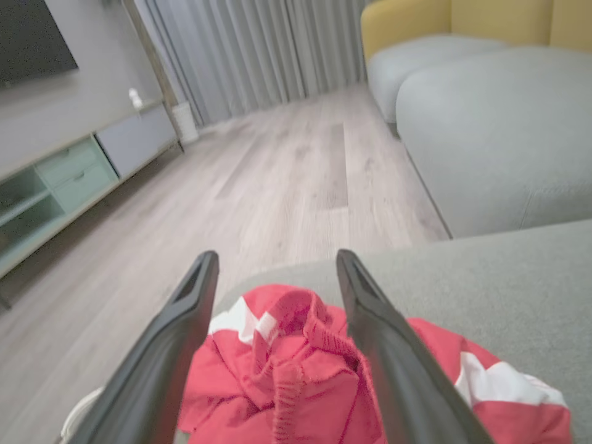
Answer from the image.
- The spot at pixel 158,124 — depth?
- approx. 242 centimeters
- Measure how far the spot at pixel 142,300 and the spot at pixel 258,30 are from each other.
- approx. 310 centimeters
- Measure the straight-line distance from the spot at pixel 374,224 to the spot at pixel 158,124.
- approx. 210 centimeters
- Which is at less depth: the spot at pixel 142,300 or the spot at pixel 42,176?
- the spot at pixel 142,300
